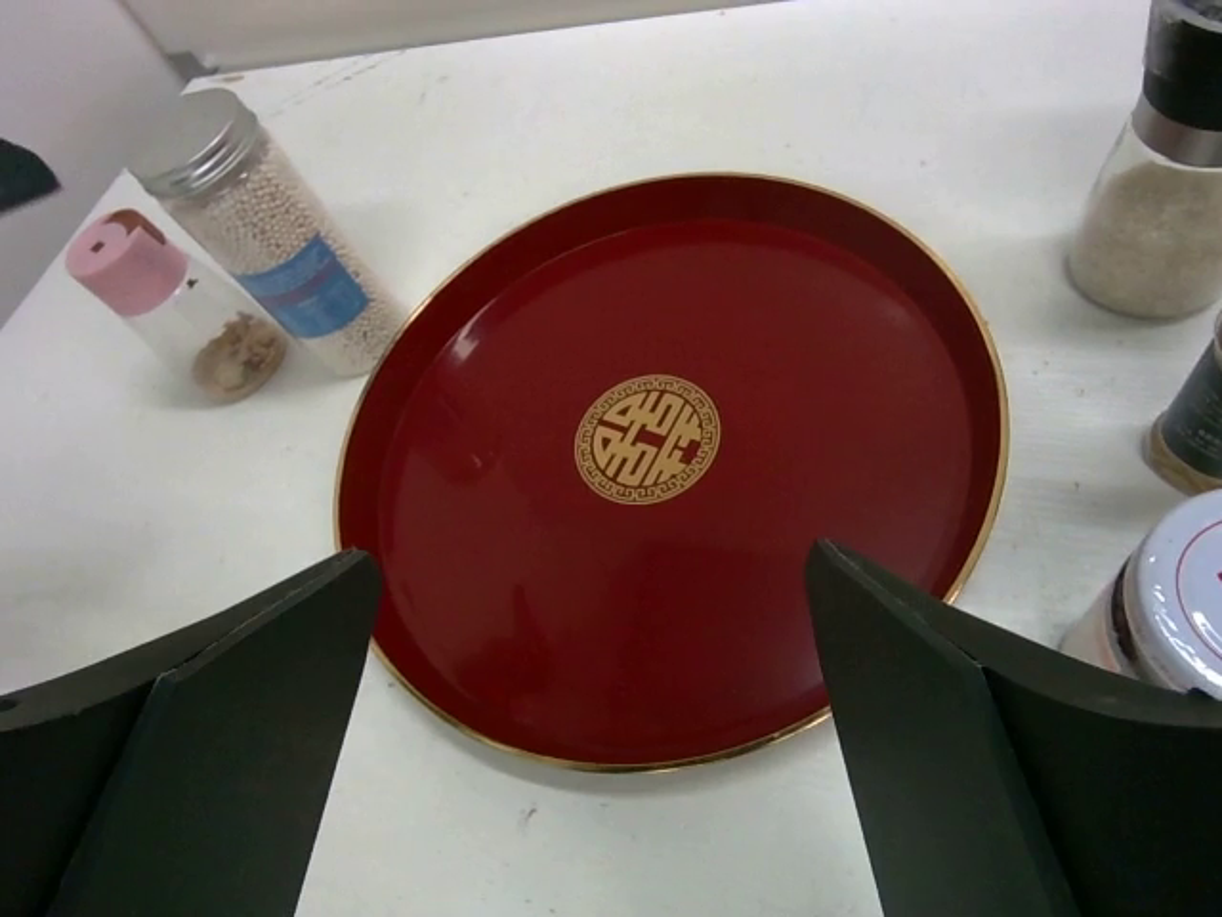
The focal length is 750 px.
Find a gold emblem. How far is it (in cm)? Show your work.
Position in the image: (652, 434)
Endpoints: (575, 439), (718, 439)
Size in the image = 718 - 575 = 143 px
Real size ≈ 7.0 cm
Depth = focal length · real size / size in the image = 750 · 7.0 / 143 = 36.7 cm
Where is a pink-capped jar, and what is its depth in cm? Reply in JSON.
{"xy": [210, 333], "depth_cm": 42.4}
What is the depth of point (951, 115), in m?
0.404
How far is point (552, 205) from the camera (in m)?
0.460
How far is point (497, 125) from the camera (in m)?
0.519
